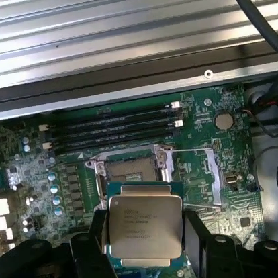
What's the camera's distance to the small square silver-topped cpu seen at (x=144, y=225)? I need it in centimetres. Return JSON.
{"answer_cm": 13.9}
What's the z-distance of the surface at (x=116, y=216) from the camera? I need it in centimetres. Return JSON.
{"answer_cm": 13.9}
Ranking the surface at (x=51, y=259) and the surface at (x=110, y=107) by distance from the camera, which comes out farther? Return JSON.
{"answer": "surface at (x=110, y=107)"}
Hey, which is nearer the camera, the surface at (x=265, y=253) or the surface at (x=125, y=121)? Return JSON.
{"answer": "surface at (x=265, y=253)"}
